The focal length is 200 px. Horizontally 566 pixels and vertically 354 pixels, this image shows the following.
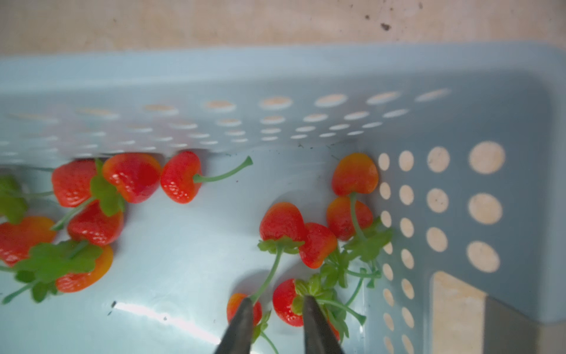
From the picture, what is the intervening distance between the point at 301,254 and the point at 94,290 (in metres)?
0.125

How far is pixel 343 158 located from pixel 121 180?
4.65 inches

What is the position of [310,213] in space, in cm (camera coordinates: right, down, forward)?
(1.9, 1.7, 12.2)

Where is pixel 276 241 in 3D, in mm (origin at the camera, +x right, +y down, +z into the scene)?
(-2, 30, 110)

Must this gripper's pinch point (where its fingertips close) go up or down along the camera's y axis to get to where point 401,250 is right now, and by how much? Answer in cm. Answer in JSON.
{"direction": "up", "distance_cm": 1.9}

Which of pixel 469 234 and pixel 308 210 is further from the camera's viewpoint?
pixel 308 210

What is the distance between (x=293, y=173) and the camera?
11.9 cm

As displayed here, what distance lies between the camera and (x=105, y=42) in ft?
0.341

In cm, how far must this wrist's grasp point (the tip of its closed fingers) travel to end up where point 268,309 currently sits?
4.1

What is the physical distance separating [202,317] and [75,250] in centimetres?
7.6

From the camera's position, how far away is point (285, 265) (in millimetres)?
124

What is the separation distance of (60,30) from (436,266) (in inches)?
8.15

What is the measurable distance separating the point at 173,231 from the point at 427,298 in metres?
0.134

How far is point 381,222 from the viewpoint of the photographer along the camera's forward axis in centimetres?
11.0

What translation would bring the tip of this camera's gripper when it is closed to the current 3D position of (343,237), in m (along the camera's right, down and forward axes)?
(0.036, -0.021, 0.019)

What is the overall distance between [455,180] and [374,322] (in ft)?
0.331

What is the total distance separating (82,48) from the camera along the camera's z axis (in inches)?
4.07

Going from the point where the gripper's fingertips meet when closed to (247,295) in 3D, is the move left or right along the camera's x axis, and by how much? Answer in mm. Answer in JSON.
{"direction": "left", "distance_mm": 21}

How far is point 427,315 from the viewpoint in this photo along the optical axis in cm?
9.1

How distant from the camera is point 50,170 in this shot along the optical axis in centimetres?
11.0

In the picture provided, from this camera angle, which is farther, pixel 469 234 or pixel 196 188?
pixel 196 188

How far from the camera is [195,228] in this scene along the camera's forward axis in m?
0.118

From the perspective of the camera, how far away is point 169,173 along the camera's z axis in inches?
4.02

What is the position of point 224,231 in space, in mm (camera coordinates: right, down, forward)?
(-33, 27, 119)
